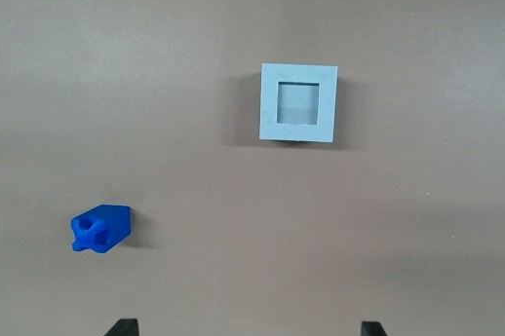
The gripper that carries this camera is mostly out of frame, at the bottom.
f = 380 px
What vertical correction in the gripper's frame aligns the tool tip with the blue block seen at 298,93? 134 mm up
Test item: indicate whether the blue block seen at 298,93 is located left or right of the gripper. right
